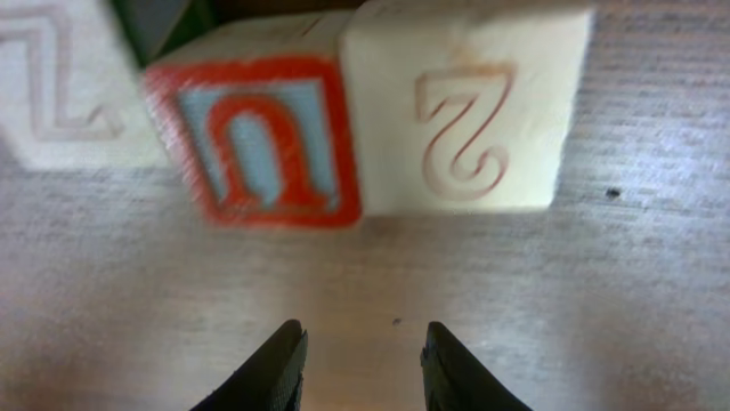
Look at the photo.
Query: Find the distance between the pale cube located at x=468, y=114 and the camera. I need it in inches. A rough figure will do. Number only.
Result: 2
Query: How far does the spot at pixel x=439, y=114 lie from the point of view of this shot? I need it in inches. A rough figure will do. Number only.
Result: 2
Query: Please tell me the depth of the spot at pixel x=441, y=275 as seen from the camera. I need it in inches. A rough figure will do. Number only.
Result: 4
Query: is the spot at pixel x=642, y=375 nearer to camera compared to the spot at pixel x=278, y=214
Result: No.
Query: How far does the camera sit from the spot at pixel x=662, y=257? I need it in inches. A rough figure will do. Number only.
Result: 4
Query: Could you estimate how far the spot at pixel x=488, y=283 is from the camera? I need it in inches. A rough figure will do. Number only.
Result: 4
